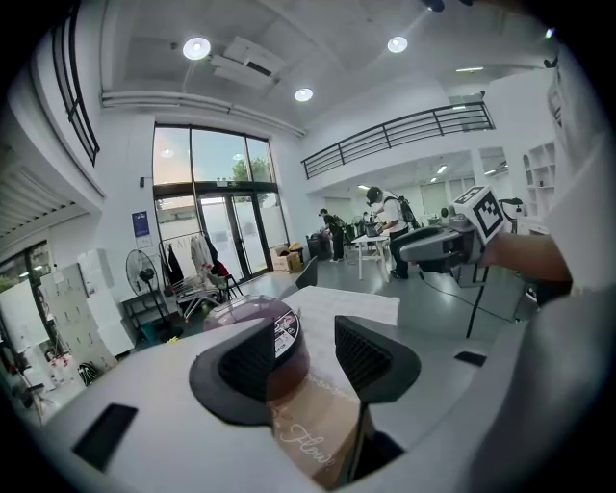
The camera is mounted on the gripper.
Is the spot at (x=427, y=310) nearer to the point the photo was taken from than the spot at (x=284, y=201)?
Yes
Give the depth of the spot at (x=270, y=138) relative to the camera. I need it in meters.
4.3m
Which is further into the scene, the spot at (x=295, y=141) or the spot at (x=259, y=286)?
The spot at (x=295, y=141)
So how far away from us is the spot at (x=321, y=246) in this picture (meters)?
4.4m
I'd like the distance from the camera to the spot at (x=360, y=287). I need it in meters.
2.3m
